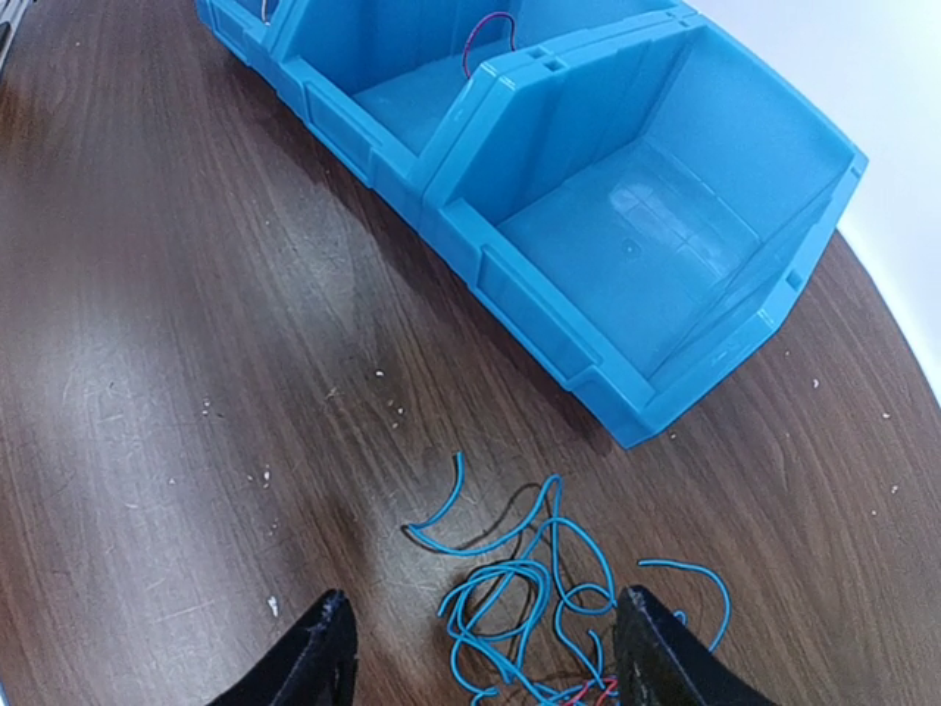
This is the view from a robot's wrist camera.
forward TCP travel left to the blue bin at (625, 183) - 11.2 inches
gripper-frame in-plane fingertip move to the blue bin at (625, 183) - Right by 4.0 inches, then up by 2.5 inches
